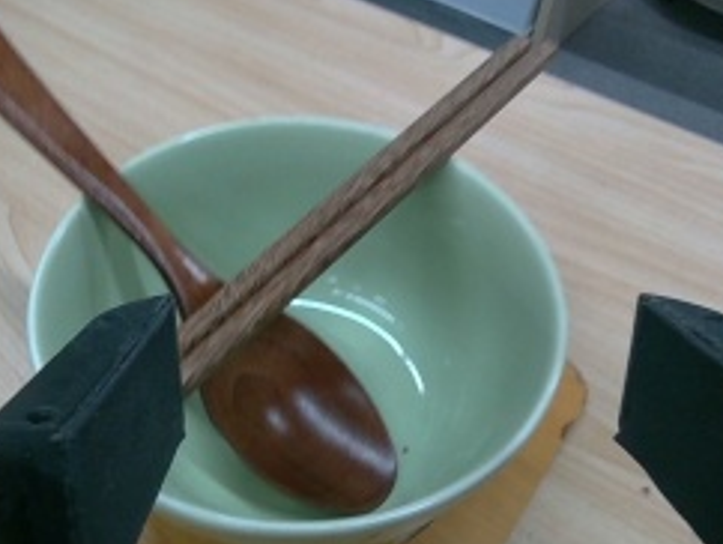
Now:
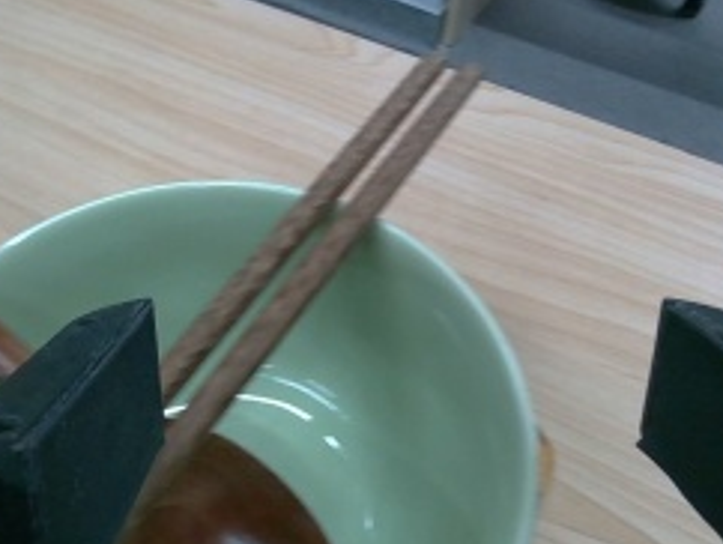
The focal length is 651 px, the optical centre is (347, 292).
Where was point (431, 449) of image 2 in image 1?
[478, 352]
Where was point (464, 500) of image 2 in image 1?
[502, 385]
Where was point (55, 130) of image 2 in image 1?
[174, 92]
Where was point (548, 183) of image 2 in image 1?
[609, 171]
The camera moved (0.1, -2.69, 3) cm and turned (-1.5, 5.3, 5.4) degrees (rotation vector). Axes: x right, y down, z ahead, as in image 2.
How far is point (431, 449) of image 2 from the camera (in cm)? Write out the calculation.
Match in image 1: (478, 352)
Lens distortion: small
Corrected for the turn = (478, 352) rotated by (1.5, -5.3, -5.4) degrees = (420, 325)
Parallax in y = 325 − 449 = -124 px
Pixels from centre = 325 − 292 = 33 px
Depth = (focal length × move down − pixels from centre × move ahead) / parallax = (651 × (-2.69) − 33 × 3) / (-124) = (-1751.19 − 99) / (-124) = -1850.19 / (-124) = 14.9 cm
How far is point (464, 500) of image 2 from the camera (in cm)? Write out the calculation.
Match in image 1: (502, 385)
Lens distortion: small
Corrected for the turn = (502, 385) rotated by (1.5, -5.3, -5.4) degrees = (446, 354)
Parallax in y = 354 − 500 = -146 px
Pixels from centre = 354 − 292 = 62 px
Depth = (focal length × move down − pixels from centre × move ahead) / parallax = (651 × (-2.69) − 62 × 3) / (-146) = (-1751.19 − 186) / (-146) = -1937.19 / (-146) = 13.3 cm
